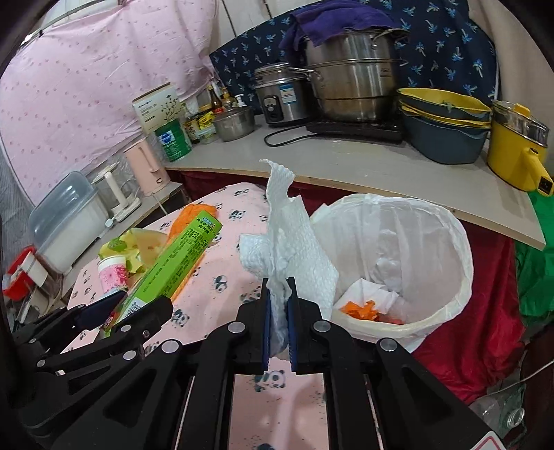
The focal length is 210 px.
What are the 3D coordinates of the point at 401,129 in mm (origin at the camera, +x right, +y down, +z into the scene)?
(298, -251, 414)

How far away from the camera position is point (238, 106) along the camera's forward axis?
103.7 cm

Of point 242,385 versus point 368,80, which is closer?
point 242,385

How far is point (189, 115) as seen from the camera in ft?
3.190

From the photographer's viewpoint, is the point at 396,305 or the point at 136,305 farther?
the point at 396,305

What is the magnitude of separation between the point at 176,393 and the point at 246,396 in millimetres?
178

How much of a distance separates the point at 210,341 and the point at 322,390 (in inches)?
6.53

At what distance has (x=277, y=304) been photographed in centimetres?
10.5

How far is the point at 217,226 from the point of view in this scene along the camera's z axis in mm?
204

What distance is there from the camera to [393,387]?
0.044 metres

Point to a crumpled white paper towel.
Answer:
[291, 242]

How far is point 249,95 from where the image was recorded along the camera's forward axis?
1.085 meters

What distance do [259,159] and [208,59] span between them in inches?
40.59

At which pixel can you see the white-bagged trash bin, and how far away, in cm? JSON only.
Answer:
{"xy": [416, 312], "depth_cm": 33.2}

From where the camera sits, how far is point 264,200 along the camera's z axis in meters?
0.458

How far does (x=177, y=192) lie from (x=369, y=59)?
0.804 meters

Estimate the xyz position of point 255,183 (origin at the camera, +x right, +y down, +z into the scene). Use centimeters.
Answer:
(-6.0, -13.0, 55.7)

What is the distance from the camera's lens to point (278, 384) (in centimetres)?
18.2

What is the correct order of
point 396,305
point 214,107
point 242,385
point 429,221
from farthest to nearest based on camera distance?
point 214,107 → point 396,305 → point 429,221 → point 242,385
